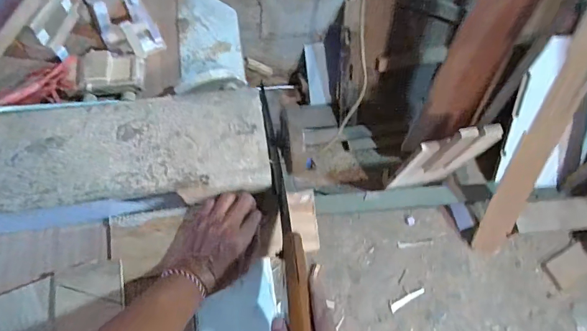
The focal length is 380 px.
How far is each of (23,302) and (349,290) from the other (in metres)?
0.936

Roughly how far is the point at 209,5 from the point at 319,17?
2.069ft

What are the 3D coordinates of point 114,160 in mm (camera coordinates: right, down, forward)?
(-193, -6, 412)

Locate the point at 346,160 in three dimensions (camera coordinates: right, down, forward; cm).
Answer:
(18.7, -1.9, 134.1)

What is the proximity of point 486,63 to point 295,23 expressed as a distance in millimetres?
555

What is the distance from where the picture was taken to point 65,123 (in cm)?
43.0

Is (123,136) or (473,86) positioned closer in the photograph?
(123,136)

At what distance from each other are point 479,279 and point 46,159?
4.002 ft

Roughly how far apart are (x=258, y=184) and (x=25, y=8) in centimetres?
34.9

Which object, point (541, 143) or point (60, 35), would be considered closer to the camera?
point (60, 35)

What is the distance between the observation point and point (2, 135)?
1.362ft

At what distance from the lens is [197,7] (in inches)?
23.21

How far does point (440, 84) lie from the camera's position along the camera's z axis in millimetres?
1114

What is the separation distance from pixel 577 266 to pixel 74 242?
146.6 centimetres

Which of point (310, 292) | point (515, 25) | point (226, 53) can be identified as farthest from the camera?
point (515, 25)

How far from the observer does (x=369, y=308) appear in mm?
1146

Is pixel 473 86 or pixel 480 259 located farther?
pixel 480 259

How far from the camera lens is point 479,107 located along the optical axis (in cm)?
127.8

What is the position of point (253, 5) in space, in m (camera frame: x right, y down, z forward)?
(-0.111, -0.444, 1.055)

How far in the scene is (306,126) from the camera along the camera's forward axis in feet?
4.393

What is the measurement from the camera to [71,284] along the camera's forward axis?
400mm

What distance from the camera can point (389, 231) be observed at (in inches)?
49.00

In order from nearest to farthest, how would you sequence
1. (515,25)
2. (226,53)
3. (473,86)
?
(226,53), (515,25), (473,86)
